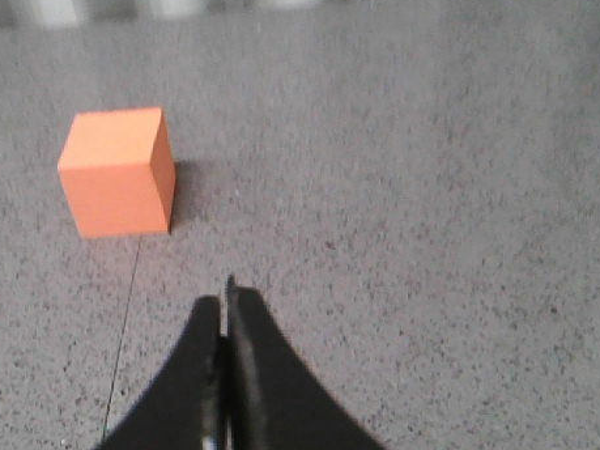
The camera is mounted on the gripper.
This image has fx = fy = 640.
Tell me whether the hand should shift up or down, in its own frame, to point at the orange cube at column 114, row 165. down
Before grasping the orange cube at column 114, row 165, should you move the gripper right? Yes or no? no
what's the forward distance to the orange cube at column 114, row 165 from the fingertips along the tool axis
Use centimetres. around 27.0 centimetres
